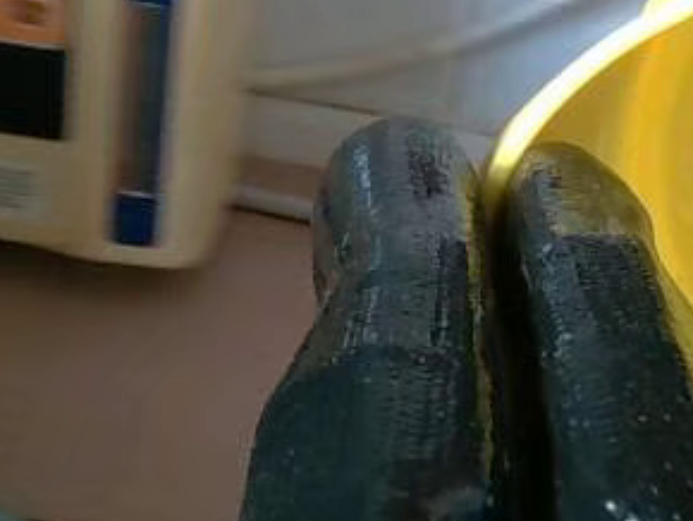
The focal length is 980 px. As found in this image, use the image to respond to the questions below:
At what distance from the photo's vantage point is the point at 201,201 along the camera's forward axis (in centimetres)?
34.8

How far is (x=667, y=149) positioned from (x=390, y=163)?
6.8 centimetres

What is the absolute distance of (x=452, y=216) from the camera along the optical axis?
77mm

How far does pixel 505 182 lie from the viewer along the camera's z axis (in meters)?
0.10

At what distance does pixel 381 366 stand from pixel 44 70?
0.28m

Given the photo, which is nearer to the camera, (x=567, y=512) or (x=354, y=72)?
(x=567, y=512)

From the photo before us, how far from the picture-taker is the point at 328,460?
6.0cm

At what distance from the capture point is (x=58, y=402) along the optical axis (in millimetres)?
310

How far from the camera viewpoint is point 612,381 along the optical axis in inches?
2.48

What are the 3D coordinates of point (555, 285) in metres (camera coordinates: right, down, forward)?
(0.016, 0.002, 0.072)

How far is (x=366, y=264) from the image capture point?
73mm

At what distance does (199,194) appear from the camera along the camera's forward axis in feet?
1.13

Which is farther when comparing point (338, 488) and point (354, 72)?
point (354, 72)

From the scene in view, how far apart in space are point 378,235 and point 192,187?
272 mm

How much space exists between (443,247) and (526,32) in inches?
16.06

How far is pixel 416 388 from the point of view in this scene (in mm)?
62

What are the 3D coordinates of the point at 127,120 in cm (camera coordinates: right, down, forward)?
(-7.3, -4.7, 31.9)

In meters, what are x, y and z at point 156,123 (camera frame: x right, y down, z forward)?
(-0.063, -0.047, 0.321)

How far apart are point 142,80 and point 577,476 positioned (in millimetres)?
275

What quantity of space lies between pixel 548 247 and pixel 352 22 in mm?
401
